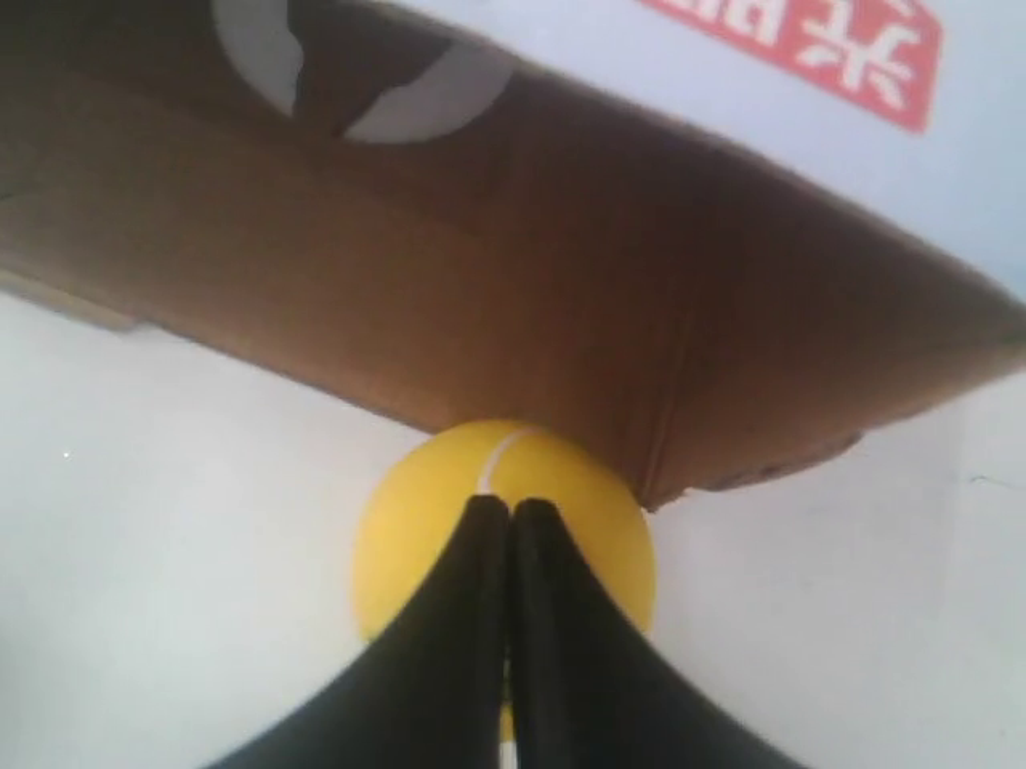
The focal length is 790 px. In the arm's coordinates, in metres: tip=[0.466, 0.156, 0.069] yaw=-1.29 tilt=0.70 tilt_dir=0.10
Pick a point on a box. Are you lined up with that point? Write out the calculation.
Box: at (606, 263)
Spot straight below the gripper: (460, 580)
Error right in the image ≈ 0.035 m
Error up in the image ≈ 0.081 m
Image right, in the arm's axes = (cos(yaw), sin(yaw)) = (cos(-1.29), sin(-1.29)) = (0.277, -0.961)
Image up, in the arm's axes = (-sin(yaw), cos(yaw)) = (0.961, 0.277)
Move = error right * image right + error up * image up = 0.035 * (0.277, -0.961) + 0.081 * (0.961, 0.277) = (0.088, -0.011) m
Goal = tip + move = (0.466, 0.156) + (0.088, -0.011) = (0.554, 0.145) m
Distance to move = sqrt(0.088^2 + (-0.011)^2) = 0.089 m
Lined up (within 0.02 m)? 0.089 >= 0.02, so no
